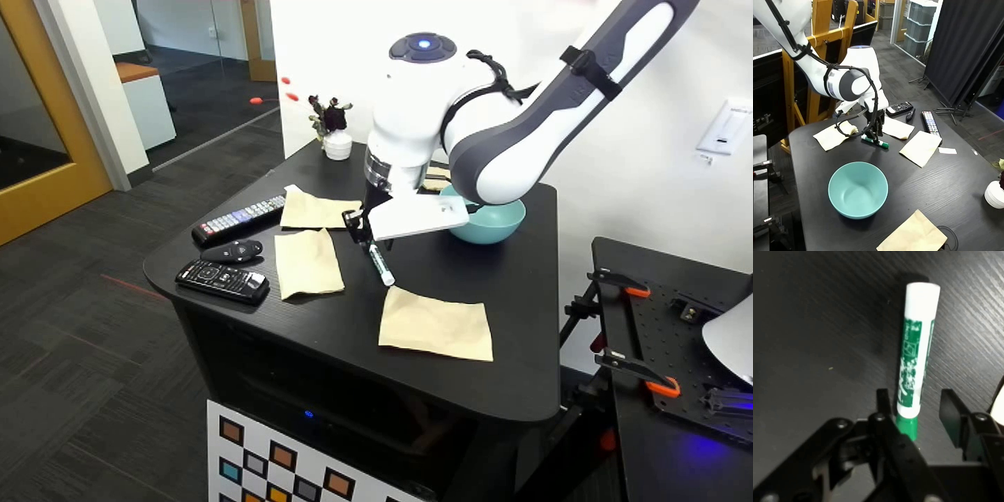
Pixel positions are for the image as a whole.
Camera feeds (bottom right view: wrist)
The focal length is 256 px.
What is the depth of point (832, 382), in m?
0.191
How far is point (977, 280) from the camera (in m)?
0.150
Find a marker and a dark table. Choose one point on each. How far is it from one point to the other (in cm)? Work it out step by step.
Marker: pixel (918, 352), depth ≈ 15.9 cm
Dark table: pixel (799, 338), depth ≈ 17.0 cm
Offset in the image plane ≈ 7.8 cm
Depth offset = 17.0 - 15.9 = 1.1 cm
Straight-line distance = √(offset in the image plane² + depth offset²) = √(7.8² + 1.1²) = 7.9 cm
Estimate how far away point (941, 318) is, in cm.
16.4
